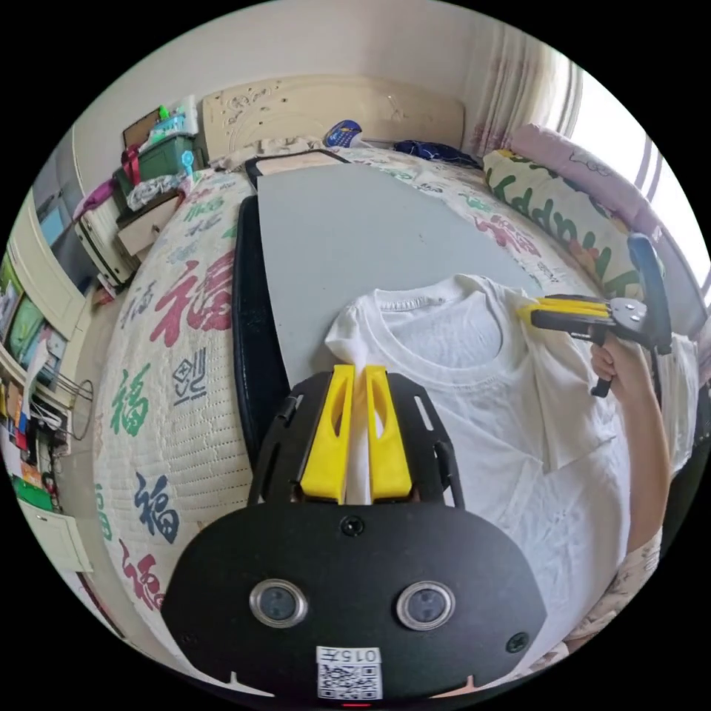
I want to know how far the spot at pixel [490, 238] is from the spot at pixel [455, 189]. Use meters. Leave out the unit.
0.441
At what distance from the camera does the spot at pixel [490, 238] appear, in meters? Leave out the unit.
0.399
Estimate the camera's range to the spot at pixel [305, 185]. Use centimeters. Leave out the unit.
49.3
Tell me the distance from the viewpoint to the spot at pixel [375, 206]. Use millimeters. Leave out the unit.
415
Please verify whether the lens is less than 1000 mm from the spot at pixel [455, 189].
yes
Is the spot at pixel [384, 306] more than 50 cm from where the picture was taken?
no
